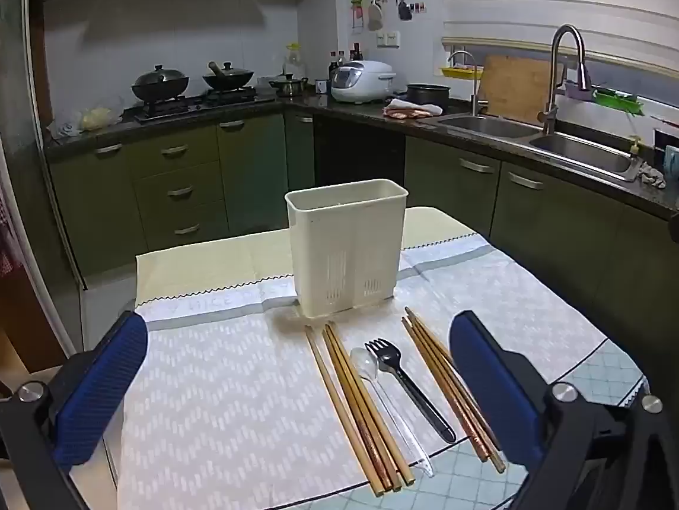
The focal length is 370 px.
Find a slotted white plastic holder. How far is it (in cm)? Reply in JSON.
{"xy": [346, 231], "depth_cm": 41.8}
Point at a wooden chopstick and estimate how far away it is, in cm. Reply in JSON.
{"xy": [362, 389], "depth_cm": 34.9}
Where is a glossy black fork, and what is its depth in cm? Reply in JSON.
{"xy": [388, 355], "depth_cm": 38.1}
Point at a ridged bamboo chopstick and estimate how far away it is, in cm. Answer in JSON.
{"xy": [372, 446], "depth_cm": 28.3}
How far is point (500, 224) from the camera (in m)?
0.987
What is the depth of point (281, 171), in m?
2.070
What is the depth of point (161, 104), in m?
1.858
